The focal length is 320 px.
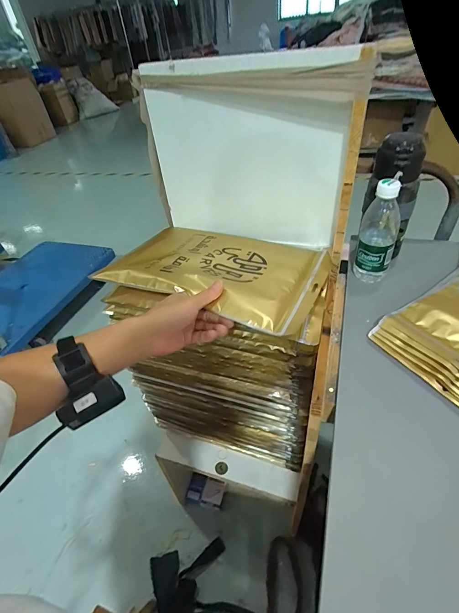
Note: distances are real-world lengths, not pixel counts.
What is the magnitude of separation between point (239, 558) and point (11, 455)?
2.568 ft

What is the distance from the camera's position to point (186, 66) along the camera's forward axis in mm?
493

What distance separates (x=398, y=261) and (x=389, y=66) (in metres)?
2.291

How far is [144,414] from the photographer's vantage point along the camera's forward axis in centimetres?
120.0

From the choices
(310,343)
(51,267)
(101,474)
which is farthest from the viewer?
(51,267)

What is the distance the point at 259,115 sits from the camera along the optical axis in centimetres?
49.0

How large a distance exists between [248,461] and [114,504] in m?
0.525

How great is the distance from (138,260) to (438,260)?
1.807ft

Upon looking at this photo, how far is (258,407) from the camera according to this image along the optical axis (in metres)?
0.603

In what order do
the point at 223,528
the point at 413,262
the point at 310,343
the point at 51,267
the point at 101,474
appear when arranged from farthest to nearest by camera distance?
the point at 51,267 > the point at 101,474 > the point at 223,528 > the point at 413,262 > the point at 310,343

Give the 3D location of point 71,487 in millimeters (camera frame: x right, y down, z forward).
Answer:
(-511, 583, 1035)

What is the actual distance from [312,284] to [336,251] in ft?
0.331

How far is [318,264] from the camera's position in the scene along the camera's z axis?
551 mm

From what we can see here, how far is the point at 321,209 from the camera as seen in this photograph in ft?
1.891

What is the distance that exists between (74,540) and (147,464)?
271 mm

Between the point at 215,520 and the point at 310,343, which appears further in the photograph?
the point at 215,520

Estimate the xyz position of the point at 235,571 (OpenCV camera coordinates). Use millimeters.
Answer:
(15, 697, 845)

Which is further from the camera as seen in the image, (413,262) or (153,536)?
(153,536)

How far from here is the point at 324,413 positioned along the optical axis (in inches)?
17.77

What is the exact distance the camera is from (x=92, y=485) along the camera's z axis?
1034 millimetres

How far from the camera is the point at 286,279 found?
50.3cm

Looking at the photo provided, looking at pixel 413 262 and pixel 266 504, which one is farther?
pixel 266 504

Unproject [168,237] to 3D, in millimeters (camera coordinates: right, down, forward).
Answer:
(-119, -135, 626)
